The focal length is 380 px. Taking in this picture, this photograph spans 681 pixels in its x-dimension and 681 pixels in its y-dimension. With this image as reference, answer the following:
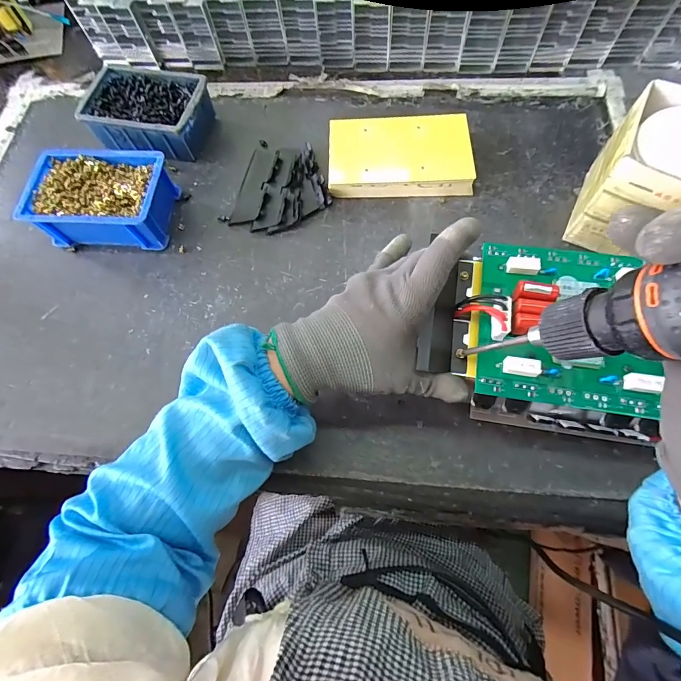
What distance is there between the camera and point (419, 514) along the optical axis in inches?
13.17

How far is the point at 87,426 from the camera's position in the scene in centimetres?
36.4

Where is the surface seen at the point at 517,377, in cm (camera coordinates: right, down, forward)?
(12.5, 2.6, 26.6)

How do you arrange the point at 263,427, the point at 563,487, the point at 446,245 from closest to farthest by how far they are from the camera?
the point at 263,427, the point at 446,245, the point at 563,487

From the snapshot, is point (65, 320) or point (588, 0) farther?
point (588, 0)

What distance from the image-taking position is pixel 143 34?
1.725ft

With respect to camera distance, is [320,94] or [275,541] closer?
[275,541]

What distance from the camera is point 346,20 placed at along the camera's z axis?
0.495 meters

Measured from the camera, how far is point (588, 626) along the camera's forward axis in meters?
0.693

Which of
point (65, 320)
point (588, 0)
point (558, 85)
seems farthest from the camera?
point (558, 85)

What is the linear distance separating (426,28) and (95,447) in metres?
0.628

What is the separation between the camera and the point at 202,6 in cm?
49.4

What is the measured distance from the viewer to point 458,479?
0.328 metres

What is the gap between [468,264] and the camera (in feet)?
1.015

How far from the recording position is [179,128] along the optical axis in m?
0.444

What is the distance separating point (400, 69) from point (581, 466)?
554 millimetres

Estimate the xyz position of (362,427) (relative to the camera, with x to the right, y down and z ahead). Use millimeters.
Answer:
(21, 82, 355)

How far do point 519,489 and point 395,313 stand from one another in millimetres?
199

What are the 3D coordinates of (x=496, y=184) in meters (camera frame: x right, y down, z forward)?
(0.187, -0.188, 0.452)

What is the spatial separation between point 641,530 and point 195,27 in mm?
716

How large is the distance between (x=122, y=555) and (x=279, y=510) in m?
0.266

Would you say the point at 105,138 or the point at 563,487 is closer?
the point at 563,487

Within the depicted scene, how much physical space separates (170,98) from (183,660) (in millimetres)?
576
